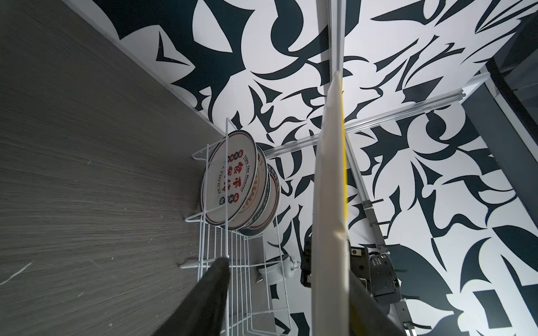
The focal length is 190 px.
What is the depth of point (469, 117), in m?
0.760
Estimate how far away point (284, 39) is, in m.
0.446
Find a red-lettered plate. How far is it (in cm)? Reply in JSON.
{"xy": [236, 177], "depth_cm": 41.0}
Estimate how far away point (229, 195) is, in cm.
39.6
